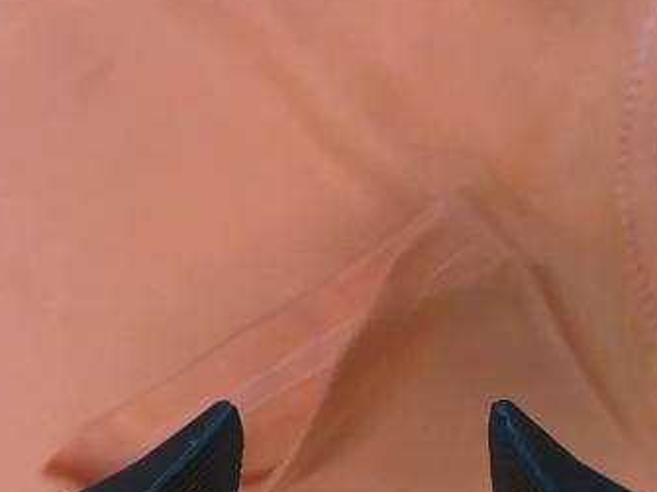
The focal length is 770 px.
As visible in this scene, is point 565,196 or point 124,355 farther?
point 124,355

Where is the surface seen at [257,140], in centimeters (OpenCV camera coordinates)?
(-1.8, -2.7, 20.7)

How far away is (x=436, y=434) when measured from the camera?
0.659ft

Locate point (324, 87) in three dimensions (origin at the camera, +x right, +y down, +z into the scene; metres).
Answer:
(-0.001, -0.040, 0.202)

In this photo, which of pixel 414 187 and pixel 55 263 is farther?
pixel 55 263

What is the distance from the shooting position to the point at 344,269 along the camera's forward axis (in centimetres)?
20.4

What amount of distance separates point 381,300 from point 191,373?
5.9cm

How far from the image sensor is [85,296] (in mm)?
225

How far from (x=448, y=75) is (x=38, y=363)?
14.3 centimetres

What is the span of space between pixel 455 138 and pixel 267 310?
0.068 meters

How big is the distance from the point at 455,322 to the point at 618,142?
6.0 centimetres

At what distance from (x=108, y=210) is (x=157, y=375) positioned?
4.8 cm

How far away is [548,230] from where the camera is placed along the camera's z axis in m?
0.189

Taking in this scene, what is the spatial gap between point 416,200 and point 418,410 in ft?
0.182

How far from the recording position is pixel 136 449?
22.5cm

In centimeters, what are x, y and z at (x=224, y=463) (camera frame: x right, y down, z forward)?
(-1.8, 3.8, 13.4)

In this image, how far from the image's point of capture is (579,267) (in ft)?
0.616

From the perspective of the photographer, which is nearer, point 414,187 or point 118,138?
point 414,187

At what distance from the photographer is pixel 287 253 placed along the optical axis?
0.208m

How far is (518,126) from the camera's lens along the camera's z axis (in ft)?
0.621

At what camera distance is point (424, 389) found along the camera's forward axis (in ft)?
0.659
